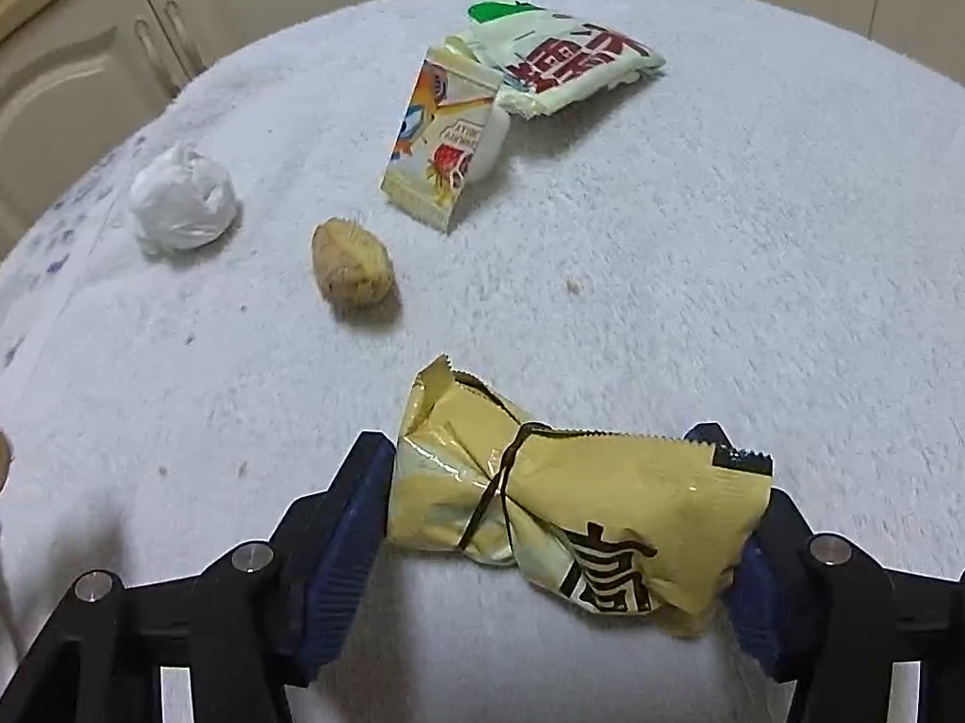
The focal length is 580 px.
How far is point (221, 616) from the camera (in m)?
0.062
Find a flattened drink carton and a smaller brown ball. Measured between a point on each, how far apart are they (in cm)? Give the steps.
Flattened drink carton: at (445, 136), depth ≈ 16.8 cm
Smaller brown ball: at (353, 272), depth ≈ 14.9 cm
Offset across the image ≈ 4.7 cm
Depth offset = 16.8 - 14.9 = 1.9 cm
Straight-line distance = √(offset across the image² + depth offset²) = √(4.7² + 1.9²) = 5.1 cm
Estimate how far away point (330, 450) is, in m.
0.135
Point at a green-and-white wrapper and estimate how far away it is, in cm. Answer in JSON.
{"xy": [576, 56], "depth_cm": 19.4}
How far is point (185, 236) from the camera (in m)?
0.178
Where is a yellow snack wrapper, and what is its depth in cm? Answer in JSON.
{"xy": [576, 511], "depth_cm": 9.2}
